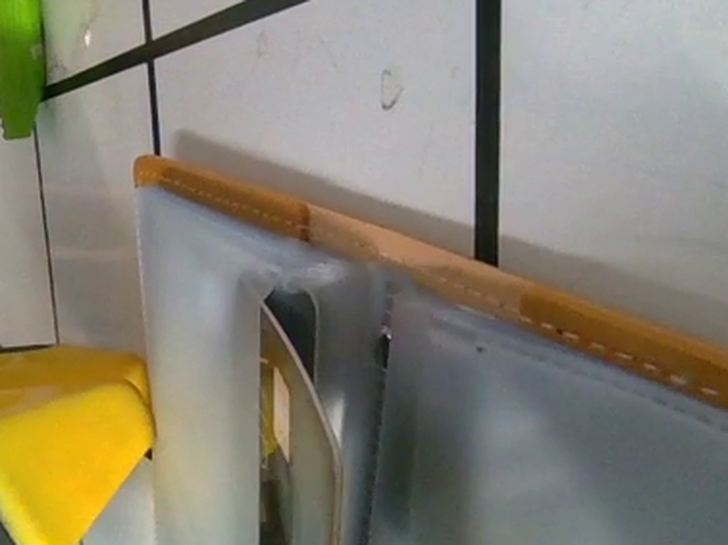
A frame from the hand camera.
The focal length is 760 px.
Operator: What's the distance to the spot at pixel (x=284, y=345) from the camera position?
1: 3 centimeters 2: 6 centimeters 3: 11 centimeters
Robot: 3
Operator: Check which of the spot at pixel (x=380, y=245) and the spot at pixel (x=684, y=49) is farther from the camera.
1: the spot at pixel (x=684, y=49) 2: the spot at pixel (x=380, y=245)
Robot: 2
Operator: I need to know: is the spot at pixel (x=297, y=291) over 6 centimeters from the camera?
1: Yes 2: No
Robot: 1
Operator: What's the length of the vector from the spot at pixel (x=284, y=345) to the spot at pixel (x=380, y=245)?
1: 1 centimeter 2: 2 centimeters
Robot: 2
